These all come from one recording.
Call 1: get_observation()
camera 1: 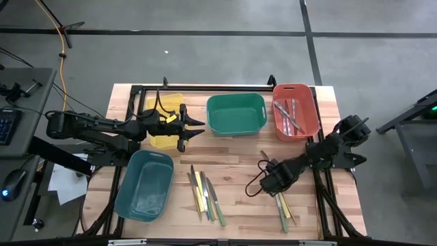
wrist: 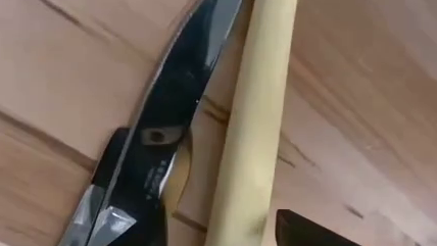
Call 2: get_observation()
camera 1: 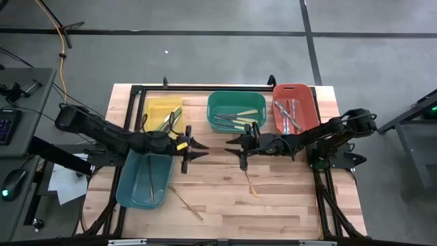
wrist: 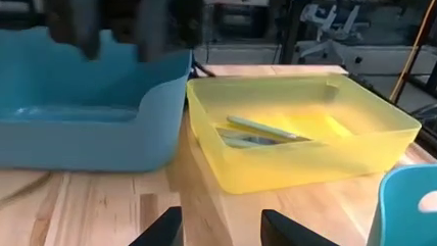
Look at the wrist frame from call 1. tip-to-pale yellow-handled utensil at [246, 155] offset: 4 millimeters right, 23 millimeters up, 1 millimeter back
